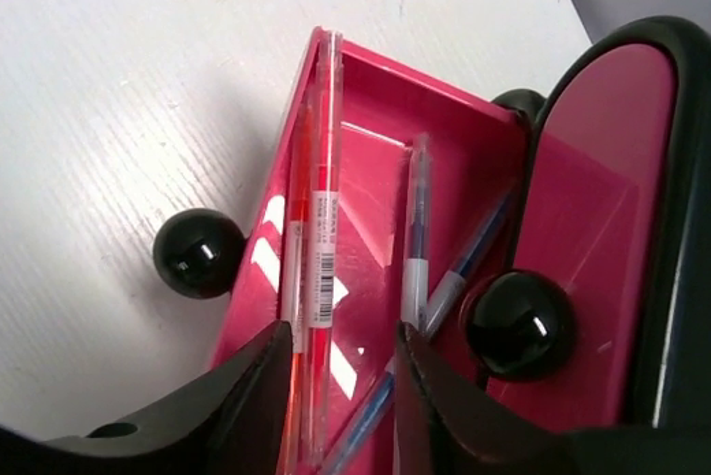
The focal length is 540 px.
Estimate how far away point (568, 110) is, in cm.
17.0
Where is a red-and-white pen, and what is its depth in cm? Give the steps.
Location: (328, 67)
Edge pixels: (310, 464), (332, 32)
Size in pixels = √((332 - 310)² + (464 - 32)²) = 433 px
Physical size ≈ 15.3 cm
Distance = focal length · physical size / size in pixels = 540 · 15.3 / 433 = 19.1 cm
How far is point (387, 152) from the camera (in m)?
0.213
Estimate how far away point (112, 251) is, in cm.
24.4
